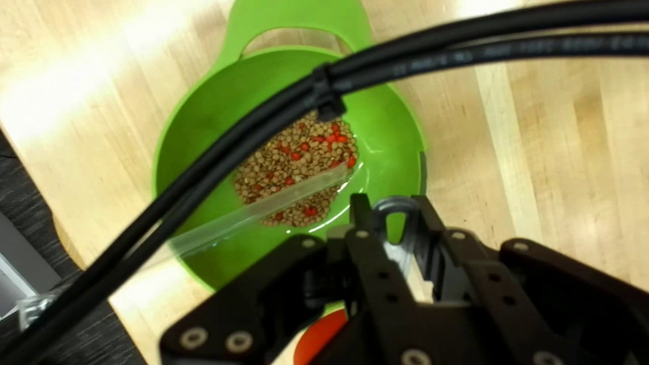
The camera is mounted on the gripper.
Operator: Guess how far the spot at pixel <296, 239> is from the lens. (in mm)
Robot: 121 millimetres
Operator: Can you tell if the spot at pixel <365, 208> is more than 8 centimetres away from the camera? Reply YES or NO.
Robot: YES
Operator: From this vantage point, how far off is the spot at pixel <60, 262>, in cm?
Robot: 143.7 centimetres
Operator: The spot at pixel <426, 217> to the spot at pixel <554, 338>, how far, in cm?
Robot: 7.2 centimetres
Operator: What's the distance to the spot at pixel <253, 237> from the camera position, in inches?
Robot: 12.9 inches
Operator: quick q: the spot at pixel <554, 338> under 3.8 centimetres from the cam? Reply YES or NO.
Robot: NO
